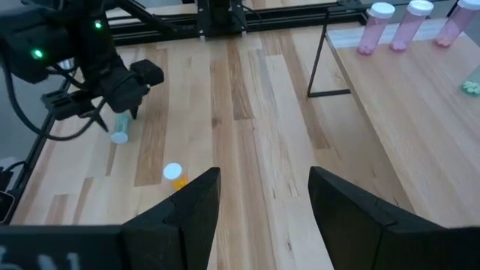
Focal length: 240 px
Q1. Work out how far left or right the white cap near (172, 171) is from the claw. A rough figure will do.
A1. 4 inches left, approximately.

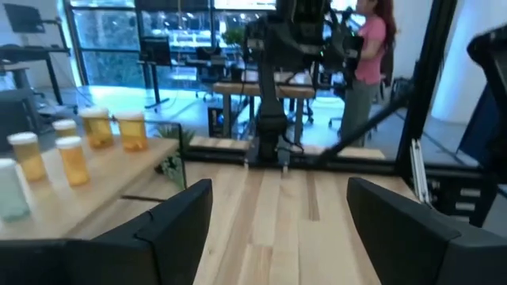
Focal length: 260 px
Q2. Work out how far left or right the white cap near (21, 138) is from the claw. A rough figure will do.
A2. 12 inches left, approximately.

